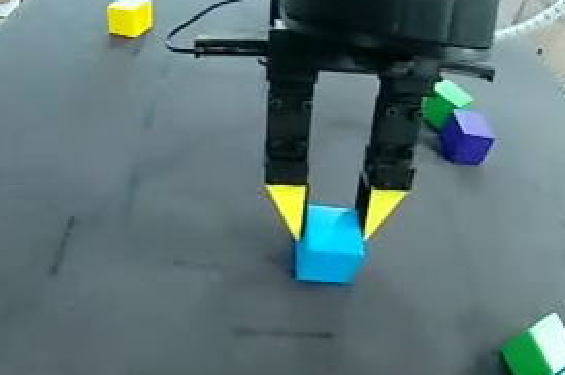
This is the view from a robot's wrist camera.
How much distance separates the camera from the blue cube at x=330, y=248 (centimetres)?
21.9 cm.

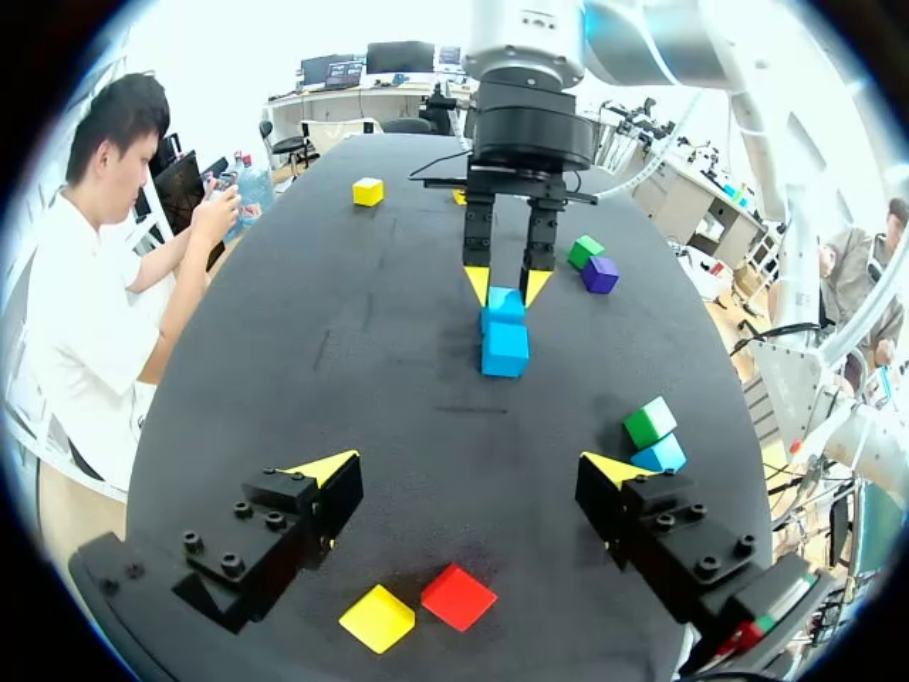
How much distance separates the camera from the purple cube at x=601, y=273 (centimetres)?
29.4 cm.

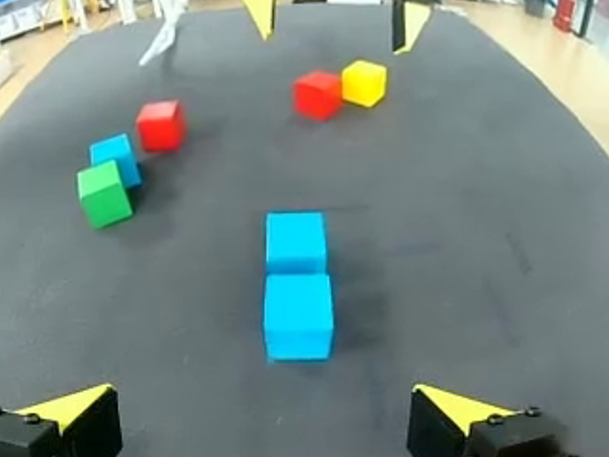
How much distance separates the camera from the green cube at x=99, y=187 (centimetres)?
24.0 cm.

